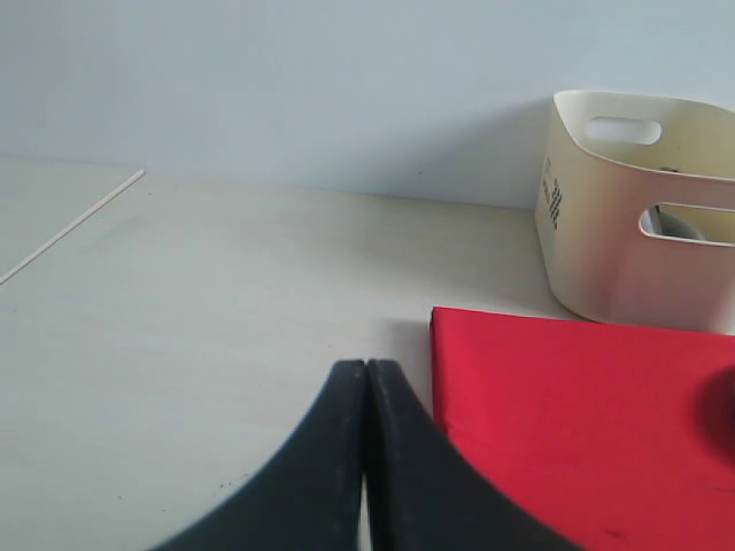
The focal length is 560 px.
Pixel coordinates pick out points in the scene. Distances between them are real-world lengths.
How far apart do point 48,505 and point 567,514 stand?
0.277m

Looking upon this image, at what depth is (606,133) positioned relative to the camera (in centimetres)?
62.7

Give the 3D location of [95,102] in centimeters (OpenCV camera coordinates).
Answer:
(-31.7, -17.3, 66.9)

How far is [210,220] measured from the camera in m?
0.603

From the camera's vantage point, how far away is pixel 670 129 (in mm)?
612

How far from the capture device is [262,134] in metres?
0.662

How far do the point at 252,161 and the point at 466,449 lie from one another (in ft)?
1.502

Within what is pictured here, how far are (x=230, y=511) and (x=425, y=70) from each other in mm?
584

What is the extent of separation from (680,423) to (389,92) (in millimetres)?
418

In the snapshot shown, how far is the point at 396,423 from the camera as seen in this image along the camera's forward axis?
0.291 feet

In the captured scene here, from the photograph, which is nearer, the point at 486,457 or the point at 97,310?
the point at 486,457

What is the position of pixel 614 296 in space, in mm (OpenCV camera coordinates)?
(199, 37, 455)

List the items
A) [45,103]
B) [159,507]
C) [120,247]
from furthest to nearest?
[45,103], [120,247], [159,507]

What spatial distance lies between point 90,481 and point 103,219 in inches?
13.39

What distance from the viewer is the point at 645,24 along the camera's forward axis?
21.77 inches

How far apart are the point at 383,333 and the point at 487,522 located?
1.263 ft

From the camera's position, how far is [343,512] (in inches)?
2.58

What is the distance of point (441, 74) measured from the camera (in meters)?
0.600

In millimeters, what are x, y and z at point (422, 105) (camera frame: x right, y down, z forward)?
(62, -159, 619)

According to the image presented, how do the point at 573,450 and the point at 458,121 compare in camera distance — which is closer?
the point at 573,450

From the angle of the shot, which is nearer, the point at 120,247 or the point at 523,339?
the point at 523,339

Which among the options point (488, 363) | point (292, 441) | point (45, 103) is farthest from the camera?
point (45, 103)

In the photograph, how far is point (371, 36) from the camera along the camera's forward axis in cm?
58.9
